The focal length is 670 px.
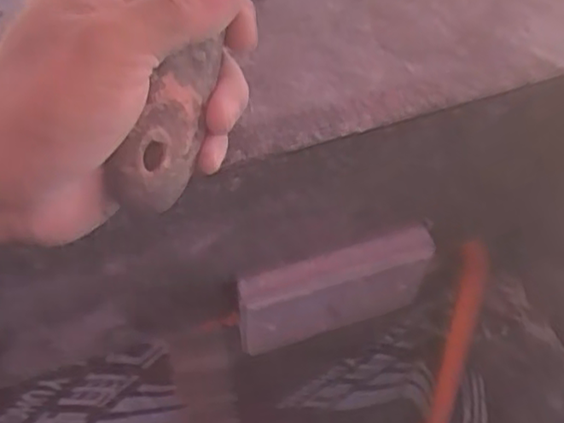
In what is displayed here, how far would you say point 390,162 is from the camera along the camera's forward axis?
0.330 m

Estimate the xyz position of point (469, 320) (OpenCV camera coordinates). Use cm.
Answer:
(15.2, 8.8, 54.6)

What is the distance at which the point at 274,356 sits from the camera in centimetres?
58.6

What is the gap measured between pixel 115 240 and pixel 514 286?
292mm

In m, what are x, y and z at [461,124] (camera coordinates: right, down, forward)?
(0.085, -0.042, 0.321)

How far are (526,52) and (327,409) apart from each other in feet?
1.712

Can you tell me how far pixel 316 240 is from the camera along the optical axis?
359 millimetres

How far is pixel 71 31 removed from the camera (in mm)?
209

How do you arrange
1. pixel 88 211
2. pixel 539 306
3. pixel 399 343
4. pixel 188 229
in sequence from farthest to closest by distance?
pixel 399 343 > pixel 539 306 > pixel 188 229 > pixel 88 211

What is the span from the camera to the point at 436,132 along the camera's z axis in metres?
0.321

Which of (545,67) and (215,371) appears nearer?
(545,67)

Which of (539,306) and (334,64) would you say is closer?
(334,64)

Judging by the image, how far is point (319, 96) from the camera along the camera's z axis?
0.302 meters

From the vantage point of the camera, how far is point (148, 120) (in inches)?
9.22

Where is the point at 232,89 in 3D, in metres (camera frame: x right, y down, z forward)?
(-0.019, -0.046, 0.251)

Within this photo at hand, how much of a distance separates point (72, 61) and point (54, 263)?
0.384ft

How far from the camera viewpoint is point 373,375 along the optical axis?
722 millimetres

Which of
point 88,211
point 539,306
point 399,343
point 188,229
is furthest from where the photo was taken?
point 399,343

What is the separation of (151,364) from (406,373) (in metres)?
0.344

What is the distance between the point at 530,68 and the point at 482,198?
8.8 centimetres

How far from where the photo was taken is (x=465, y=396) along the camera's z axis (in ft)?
2.036

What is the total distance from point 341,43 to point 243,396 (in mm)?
411

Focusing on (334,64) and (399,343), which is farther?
(399,343)
